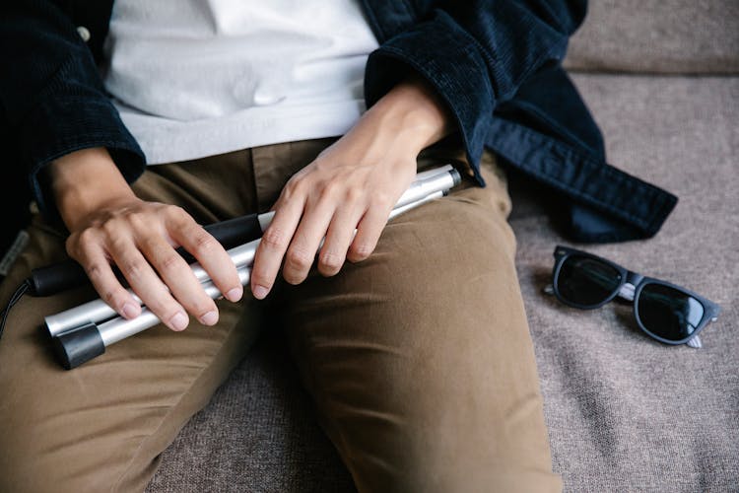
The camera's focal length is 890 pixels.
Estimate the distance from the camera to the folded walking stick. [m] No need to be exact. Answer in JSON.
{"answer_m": 0.62}
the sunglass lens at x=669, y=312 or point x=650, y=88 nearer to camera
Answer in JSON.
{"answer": "sunglass lens at x=669, y=312"}
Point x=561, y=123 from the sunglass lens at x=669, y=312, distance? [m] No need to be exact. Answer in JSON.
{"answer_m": 0.20}
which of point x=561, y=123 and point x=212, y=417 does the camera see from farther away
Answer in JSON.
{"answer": "point x=561, y=123"}
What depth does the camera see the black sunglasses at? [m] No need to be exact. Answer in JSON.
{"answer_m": 0.76}
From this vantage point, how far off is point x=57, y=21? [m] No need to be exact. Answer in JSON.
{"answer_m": 0.73}
